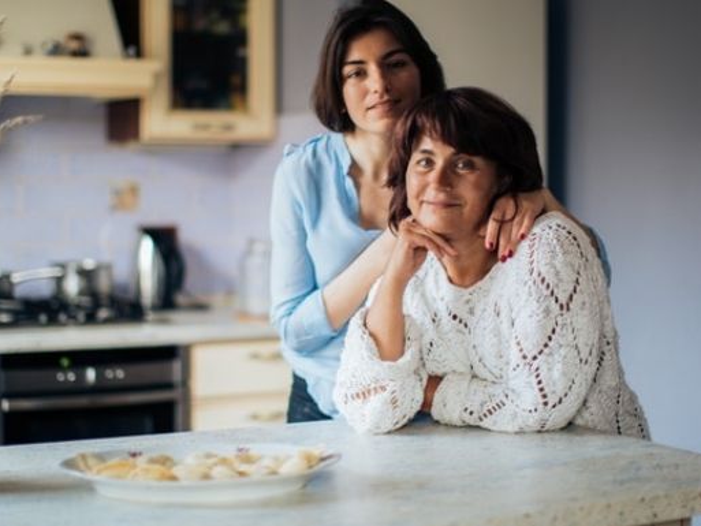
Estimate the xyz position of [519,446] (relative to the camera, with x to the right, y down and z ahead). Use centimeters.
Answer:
(26, 28, 204)

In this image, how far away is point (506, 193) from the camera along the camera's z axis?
2.22 m

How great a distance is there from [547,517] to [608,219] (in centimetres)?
228

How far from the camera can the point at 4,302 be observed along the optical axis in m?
4.26

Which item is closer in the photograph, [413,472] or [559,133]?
[413,472]

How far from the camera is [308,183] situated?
2.74 m

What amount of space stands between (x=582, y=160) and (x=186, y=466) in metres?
2.50

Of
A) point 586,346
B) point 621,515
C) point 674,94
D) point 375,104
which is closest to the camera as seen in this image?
point 621,515

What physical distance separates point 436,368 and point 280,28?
2.36 metres

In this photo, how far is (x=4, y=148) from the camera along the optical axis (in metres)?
4.40

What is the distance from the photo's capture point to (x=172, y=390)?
3.93m

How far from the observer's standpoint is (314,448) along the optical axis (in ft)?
6.11

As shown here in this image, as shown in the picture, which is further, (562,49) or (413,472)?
(562,49)

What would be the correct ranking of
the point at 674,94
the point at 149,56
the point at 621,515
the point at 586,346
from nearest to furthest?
the point at 621,515, the point at 586,346, the point at 674,94, the point at 149,56

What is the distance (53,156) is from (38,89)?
1.54 ft

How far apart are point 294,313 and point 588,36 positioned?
172 centimetres

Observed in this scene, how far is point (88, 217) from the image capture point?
14.9 feet

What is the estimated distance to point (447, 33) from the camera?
12.8 feet

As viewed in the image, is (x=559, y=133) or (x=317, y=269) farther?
(x=559, y=133)

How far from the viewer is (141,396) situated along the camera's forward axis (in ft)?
12.8

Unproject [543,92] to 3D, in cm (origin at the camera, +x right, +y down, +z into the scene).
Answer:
(59, -52, 400)

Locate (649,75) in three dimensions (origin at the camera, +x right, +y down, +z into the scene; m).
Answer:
(0.84, -0.52, 3.67)

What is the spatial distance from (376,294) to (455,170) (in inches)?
9.8
